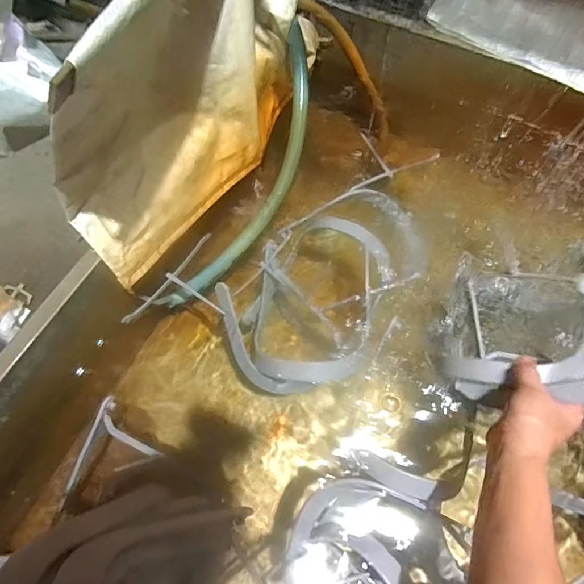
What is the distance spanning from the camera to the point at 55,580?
0.23 meters

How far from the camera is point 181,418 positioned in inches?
23.49

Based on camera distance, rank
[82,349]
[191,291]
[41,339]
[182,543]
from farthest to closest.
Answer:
[191,291]
[82,349]
[41,339]
[182,543]

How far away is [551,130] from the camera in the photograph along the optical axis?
66.0cm

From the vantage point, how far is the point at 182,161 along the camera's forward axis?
517 mm

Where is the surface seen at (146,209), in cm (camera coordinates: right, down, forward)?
(-17.6, -10.0, 49.1)

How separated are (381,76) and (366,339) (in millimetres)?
462

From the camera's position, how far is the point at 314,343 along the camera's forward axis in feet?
2.03

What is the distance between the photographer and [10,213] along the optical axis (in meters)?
0.79

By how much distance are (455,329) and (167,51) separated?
1.547ft

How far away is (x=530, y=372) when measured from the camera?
421mm

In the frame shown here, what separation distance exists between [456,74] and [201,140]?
41.6cm

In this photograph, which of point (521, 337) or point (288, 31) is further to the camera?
point (288, 31)

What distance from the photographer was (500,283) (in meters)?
0.56

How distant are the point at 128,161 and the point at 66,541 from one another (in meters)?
0.38

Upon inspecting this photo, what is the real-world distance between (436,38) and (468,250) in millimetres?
336

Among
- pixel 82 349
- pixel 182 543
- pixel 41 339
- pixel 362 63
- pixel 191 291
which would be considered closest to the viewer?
pixel 182 543

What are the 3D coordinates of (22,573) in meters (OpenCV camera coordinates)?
(-0.152, 0.158, 0.229)

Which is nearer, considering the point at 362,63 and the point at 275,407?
the point at 275,407

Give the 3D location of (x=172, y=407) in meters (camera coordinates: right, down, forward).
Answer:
(-0.176, 0.170, 0.598)

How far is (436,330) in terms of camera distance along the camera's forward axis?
0.53m

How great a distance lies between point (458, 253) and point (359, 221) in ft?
0.48

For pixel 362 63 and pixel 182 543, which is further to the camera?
pixel 362 63
